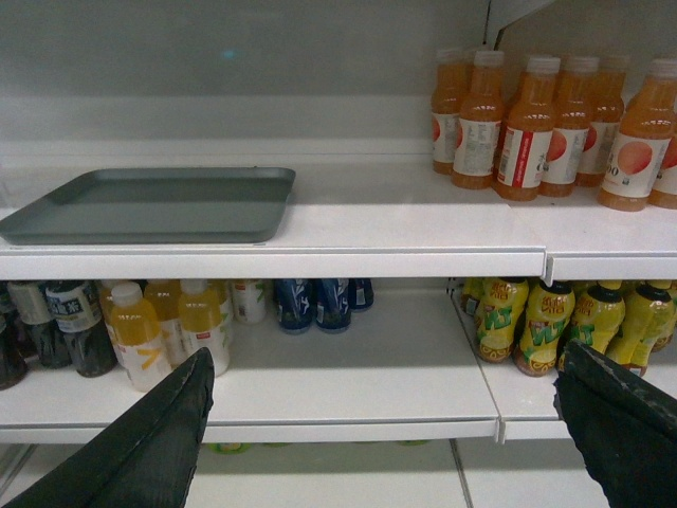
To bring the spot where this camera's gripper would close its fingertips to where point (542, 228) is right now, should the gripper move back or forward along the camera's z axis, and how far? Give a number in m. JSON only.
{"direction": "forward", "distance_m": 0.463}

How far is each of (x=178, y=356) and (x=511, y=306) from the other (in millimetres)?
559

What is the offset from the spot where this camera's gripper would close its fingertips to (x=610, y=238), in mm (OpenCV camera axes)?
(330, -52, 440)

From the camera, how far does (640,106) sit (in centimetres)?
56.2

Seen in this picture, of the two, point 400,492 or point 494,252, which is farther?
point 400,492

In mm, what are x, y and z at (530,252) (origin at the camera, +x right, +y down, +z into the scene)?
(218, -11, 501)

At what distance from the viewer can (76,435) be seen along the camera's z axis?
637 millimetres

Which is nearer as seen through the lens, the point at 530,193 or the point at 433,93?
the point at 530,193

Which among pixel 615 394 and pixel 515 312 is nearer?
pixel 615 394

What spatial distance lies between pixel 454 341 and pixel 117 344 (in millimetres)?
576

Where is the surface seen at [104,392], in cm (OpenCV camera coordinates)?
(-39.6, 21.5, 68.9)

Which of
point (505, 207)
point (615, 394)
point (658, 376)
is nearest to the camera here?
point (615, 394)

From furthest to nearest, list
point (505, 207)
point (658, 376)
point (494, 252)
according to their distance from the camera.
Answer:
1. point (658, 376)
2. point (505, 207)
3. point (494, 252)

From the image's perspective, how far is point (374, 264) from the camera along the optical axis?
495 millimetres

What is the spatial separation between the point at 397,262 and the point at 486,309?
11.69 inches

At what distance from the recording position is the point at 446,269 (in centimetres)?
49.9

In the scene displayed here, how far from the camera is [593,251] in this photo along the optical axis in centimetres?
51.2

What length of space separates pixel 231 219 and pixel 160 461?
0.504 meters

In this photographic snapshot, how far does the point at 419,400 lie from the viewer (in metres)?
0.680

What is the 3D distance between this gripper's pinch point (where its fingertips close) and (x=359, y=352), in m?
0.691

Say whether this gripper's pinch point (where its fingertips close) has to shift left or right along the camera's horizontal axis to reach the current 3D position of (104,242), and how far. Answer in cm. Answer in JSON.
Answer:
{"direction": "left", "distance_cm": 29.9}

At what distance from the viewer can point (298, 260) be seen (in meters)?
0.492

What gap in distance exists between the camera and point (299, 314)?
0.801m

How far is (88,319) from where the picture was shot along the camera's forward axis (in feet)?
2.209

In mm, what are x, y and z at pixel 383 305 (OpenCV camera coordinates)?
(78, 93, 899)

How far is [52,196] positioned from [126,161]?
206 millimetres

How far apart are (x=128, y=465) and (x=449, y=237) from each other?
0.491m
